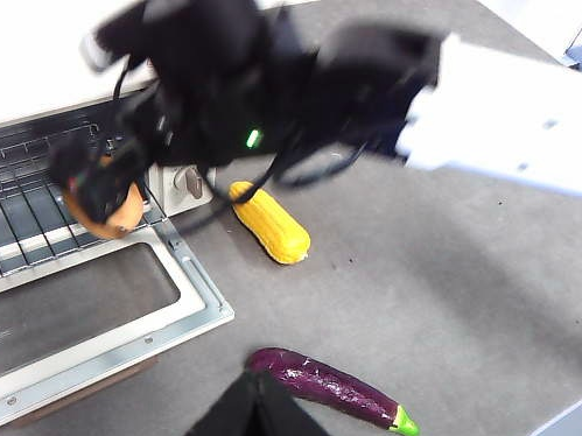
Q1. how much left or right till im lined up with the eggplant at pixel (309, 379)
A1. 0.049 meters to the right to line up with the eggplant at pixel (309, 379).

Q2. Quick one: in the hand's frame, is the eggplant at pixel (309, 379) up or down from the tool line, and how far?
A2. The up/down offset of the eggplant at pixel (309, 379) from the tool axis, in the gripper frame, is 0.187 meters down.

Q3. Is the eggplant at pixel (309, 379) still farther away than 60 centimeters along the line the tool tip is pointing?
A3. No.

